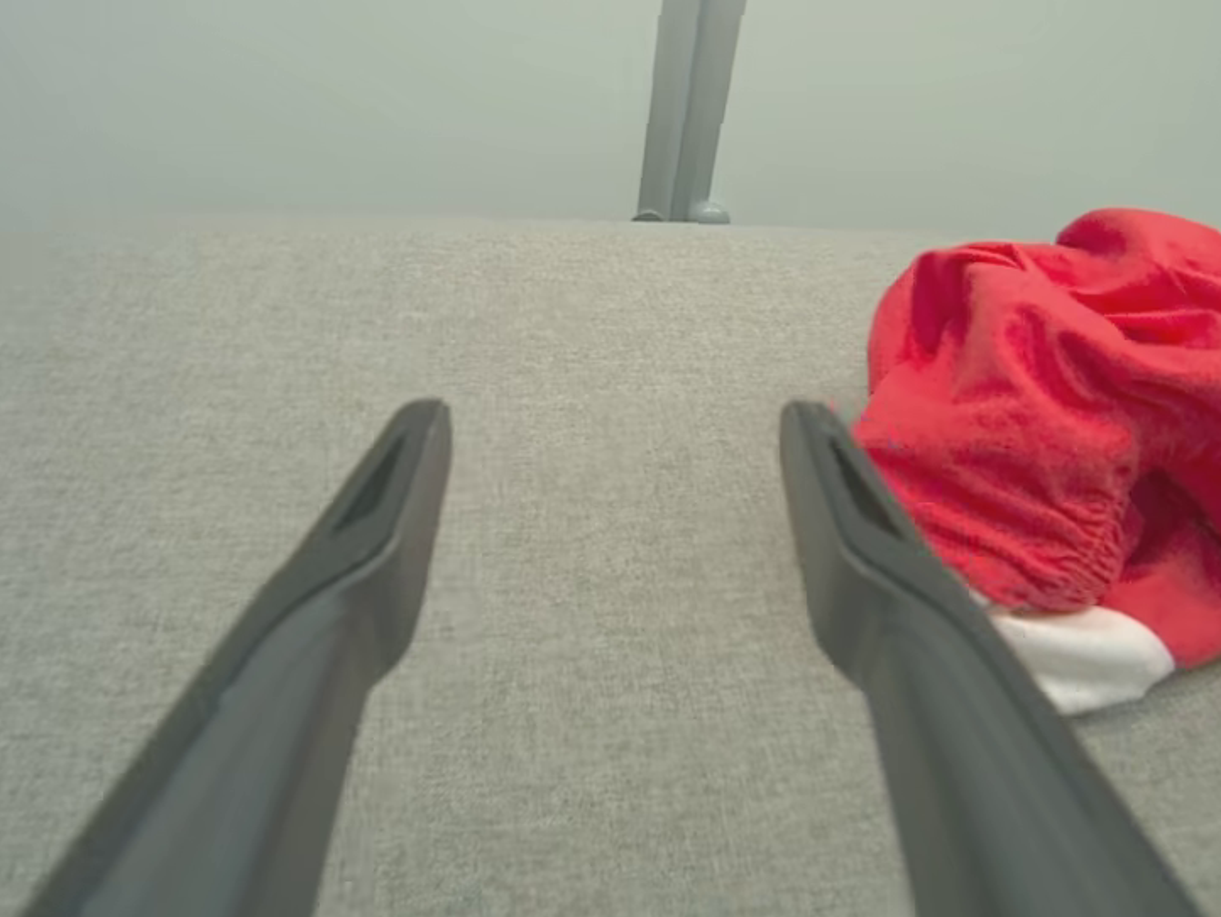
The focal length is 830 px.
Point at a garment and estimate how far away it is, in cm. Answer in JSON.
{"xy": [1157, 447], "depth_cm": 19.5}
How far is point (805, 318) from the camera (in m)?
0.36
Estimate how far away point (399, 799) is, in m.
0.18
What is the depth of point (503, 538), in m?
0.24
